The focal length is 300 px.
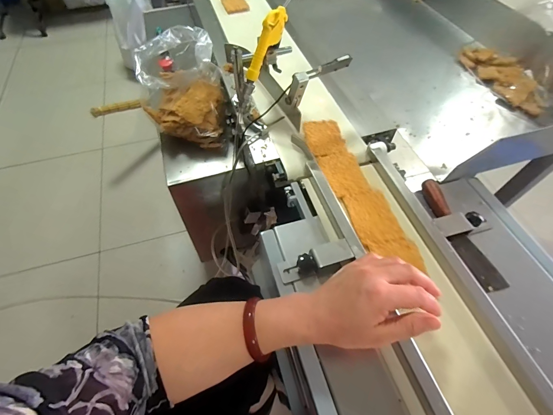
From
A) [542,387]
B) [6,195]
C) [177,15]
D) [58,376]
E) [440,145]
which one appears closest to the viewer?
[58,376]

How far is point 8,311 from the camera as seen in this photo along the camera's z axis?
104.6cm

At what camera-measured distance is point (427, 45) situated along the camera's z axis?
0.805 m

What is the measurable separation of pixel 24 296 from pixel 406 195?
1308 millimetres

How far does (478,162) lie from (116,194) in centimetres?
131.4

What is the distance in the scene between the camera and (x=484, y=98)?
669mm

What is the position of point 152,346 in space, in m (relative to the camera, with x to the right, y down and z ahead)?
(-0.139, 0.152, 0.341)

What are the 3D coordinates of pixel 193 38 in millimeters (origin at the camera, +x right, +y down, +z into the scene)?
(-186, -380, 642)

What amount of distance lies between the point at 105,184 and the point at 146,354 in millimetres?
1245

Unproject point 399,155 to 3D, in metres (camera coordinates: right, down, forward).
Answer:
(0.233, -0.102, 0.584)

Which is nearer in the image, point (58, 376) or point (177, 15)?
point (58, 376)

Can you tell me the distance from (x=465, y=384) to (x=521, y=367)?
65 millimetres

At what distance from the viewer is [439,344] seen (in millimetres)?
396

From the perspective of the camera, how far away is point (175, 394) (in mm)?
347

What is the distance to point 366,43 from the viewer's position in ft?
2.630

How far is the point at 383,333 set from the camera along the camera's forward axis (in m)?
0.319

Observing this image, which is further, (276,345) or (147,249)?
(147,249)

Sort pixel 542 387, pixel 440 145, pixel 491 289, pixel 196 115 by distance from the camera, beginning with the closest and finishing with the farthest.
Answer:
pixel 542 387 < pixel 491 289 < pixel 440 145 < pixel 196 115

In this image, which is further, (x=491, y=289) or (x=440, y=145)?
(x=440, y=145)

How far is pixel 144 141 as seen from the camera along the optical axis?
1445 millimetres

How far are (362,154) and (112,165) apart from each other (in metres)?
1.284

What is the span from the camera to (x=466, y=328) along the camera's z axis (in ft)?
1.327

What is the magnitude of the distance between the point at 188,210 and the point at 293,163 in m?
0.335
